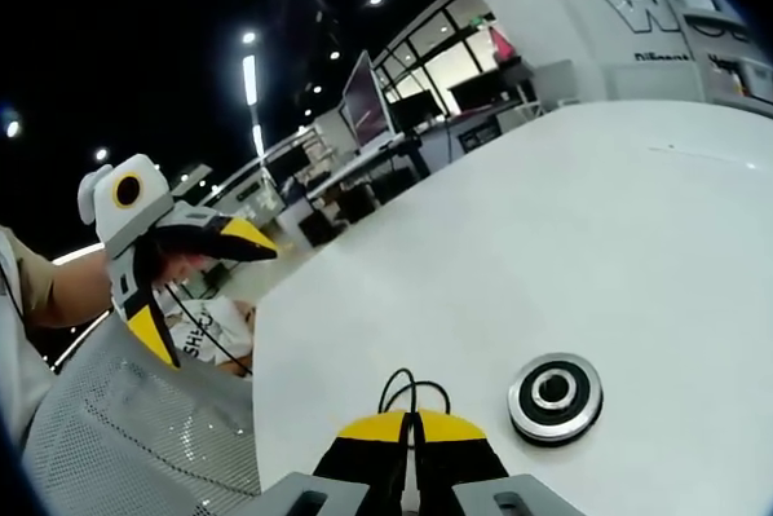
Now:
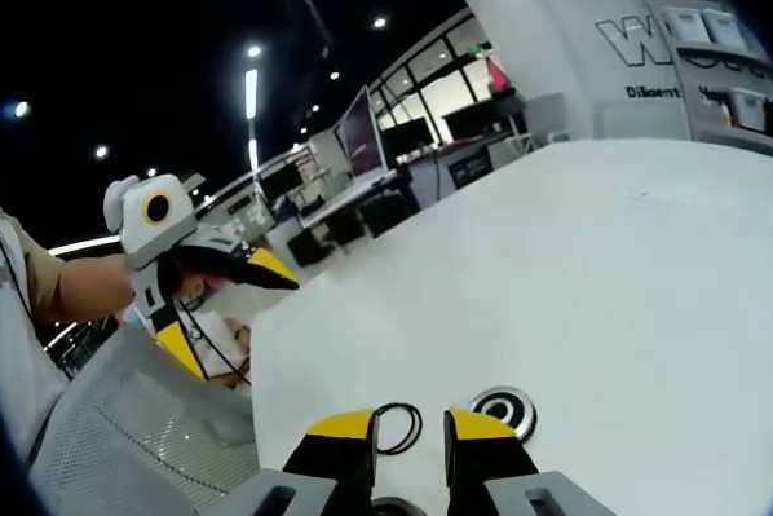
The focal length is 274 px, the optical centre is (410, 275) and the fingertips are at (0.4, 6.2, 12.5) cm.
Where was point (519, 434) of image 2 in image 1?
[587, 420]
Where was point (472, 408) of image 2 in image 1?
[519, 383]
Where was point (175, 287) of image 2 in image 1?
[156, 272]
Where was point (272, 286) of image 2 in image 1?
[253, 258]
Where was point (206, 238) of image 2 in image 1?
[181, 216]
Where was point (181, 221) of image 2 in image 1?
[155, 202]
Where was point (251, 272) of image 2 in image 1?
[227, 244]
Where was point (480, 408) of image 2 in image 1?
[530, 382]
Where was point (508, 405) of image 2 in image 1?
[569, 379]
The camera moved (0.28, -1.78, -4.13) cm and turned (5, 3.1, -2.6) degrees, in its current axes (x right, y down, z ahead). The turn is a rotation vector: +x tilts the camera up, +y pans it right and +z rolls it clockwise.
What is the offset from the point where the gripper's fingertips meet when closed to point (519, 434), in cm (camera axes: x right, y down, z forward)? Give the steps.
Match in image 1: (587, 420)
Lens distortion: too large to triangulate
Depth ≈ 12.1 cm
Right of the camera ≈ 5.9 cm
Down from the camera ≈ 8.6 cm
Offset = (right, down, depth) − fingertips = (5.9, 8.6, 12.1) − (0.4, 6.2, 12.5) = (5.5, 2.4, -0.4) cm
Between the fingers? no
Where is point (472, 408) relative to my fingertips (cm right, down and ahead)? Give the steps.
Match in image 1: (519, 383)
Lens distortion: too large to triangulate
Depth ≈ 14.9 cm
Right of the camera ≈ 3.8 cm
Down from the camera ≈ 8.0 cm
Offset = (right, down, depth) − fingertips = (3.8, 8.0, 14.9) − (0.4, 6.2, 12.5) = (3.4, 1.8, 2.4) cm
Between the fingers? no
